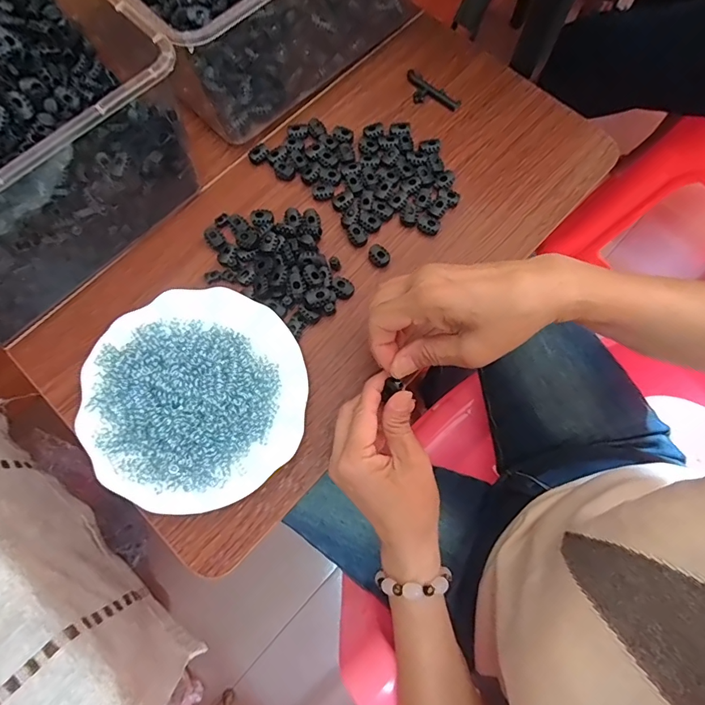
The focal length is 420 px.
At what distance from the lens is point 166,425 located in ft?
1.105

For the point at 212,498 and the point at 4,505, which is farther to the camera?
the point at 4,505

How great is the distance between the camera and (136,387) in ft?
1.131

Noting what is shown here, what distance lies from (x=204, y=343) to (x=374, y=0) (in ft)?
1.322

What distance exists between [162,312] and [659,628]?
39.9 centimetres

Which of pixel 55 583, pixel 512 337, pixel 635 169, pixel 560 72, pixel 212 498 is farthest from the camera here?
pixel 635 169

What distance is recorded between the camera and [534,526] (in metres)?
0.372

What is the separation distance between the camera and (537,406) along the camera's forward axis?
50.1 centimetres

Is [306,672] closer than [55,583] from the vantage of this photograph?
No

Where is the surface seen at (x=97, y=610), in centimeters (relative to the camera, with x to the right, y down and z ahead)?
(-23.5, 23.7, 39.0)

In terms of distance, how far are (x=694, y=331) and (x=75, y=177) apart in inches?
21.03

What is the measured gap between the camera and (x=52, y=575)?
38.4 centimetres

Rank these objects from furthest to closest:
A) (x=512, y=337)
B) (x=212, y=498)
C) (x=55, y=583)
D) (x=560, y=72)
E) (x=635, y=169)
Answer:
(x=635, y=169), (x=560, y=72), (x=55, y=583), (x=212, y=498), (x=512, y=337)

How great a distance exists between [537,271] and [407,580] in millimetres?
230

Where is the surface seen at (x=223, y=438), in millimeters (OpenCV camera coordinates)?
(-105, 70, 344)

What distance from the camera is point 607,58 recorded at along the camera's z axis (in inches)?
24.45

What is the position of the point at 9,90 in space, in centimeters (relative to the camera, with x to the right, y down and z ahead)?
(-29.5, -22.5, 36.4)

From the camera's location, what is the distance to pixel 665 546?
23.2cm

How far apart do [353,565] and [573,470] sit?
0.809ft

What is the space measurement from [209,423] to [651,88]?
69.3 cm

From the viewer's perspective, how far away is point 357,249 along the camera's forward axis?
16.35 inches

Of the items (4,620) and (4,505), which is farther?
(4,505)

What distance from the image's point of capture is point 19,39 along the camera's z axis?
37.2 cm
